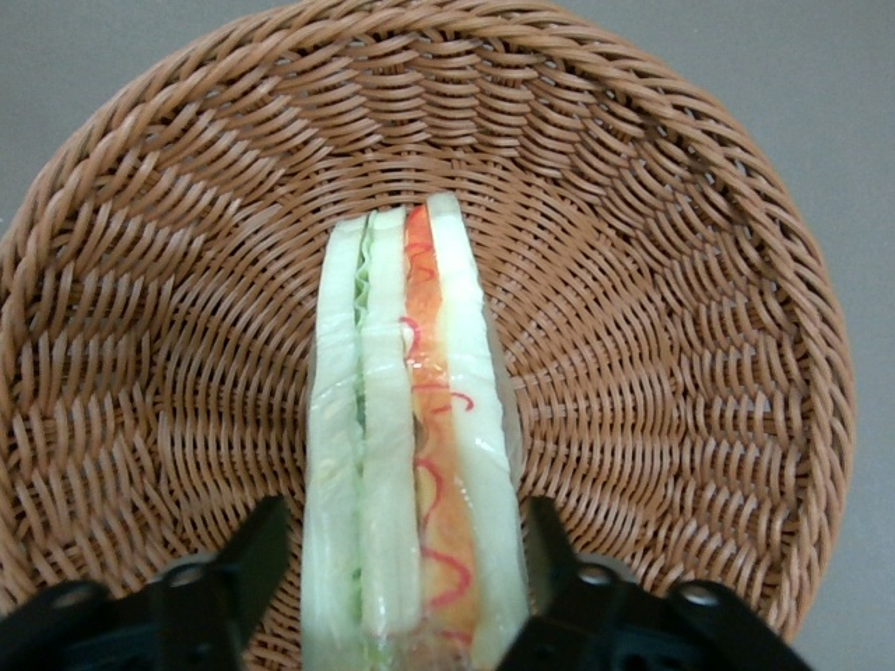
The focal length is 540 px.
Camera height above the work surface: 9.1 inches.
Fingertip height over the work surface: 2.9 inches.
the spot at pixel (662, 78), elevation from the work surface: 2.4 inches.
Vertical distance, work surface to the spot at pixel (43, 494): 1.7 inches.
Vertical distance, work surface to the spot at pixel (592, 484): 0.7 inches.
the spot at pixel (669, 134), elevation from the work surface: 2.2 inches.
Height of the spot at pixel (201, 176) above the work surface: 1.4 inches.
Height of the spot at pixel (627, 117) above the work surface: 2.1 inches.
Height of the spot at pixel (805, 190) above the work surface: 0.0 inches.
